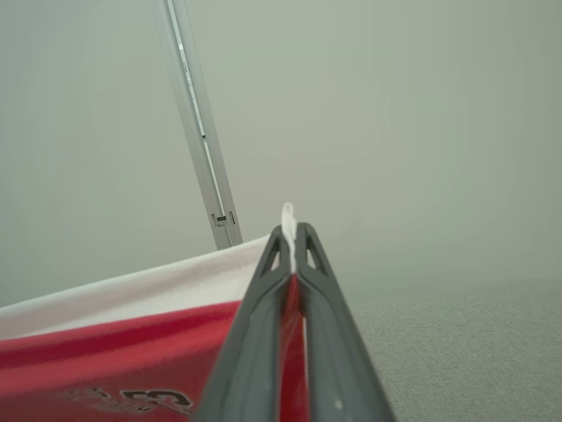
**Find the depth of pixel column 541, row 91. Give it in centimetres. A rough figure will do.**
63

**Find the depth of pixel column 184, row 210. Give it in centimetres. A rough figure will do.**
77

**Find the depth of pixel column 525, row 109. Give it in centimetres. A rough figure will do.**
64

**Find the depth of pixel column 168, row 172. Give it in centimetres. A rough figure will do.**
75

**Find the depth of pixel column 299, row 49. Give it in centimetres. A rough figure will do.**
66

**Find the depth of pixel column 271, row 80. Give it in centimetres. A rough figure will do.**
68

